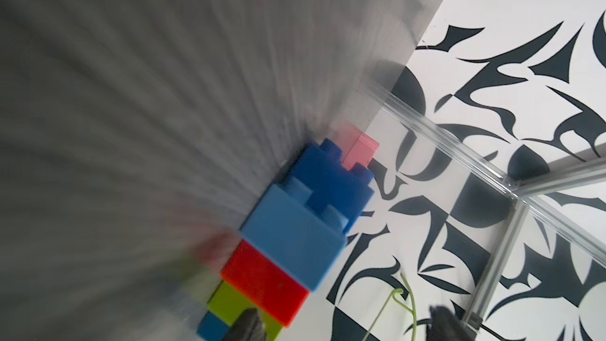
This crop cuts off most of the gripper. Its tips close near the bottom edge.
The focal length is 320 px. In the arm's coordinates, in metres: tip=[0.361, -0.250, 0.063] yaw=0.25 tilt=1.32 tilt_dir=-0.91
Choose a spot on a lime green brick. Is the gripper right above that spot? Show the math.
Lime green brick: pixel (229, 303)
Going straight down, the gripper lands at: (294, 295)
Offset right in the image ~ -0.030 m
Offset up in the image ~ -0.032 m
Image right, in the arm's axes = (cos(yaw), sin(yaw)) = (cos(0.25), sin(0.25)) = (0.969, 0.247)
Image up, in the arm's axes = (-sin(yaw), cos(yaw)) = (-0.247, 0.969)
Move = offset right * image right + offset up * image up = -0.030 * (0.969, 0.247) + (-0.032) * (-0.247, 0.969) = (-0.021, -0.038) m
New position = tip + move = (0.361, -0.250) + (-0.021, -0.038) = (0.340, -0.288) m
Distance to move = sqrt((-0.021)**2 + (-0.038)**2) = 0.043 m
Lined up (within 0.02 m)? 0.043 >= 0.02, so no
